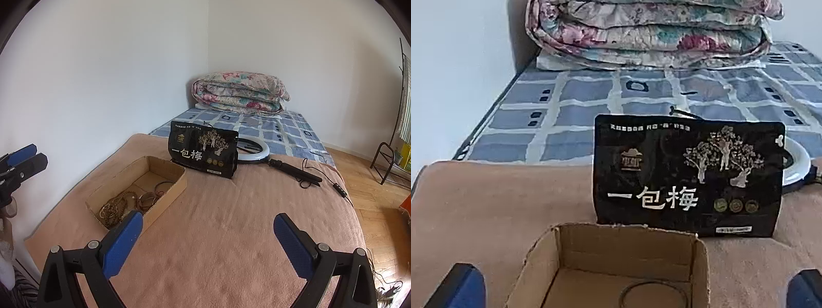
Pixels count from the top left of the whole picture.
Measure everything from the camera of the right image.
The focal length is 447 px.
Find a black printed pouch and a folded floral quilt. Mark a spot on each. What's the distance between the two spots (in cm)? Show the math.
Black printed pouch: pixel (688, 178), depth ~ 54.5 cm
Folded floral quilt: pixel (652, 12), depth ~ 122.5 cm
Difference across the image ~ 43.0 cm
Depth difference = 122.5 - 54.5 = 68.0 cm
Distance = sqrt(difference across the image**2 + depth difference**2) = sqrt(43.0**2 + 68.0**2) = 80.5 cm
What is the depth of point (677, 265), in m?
0.478
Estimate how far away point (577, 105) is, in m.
1.025
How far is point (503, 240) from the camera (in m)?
0.550
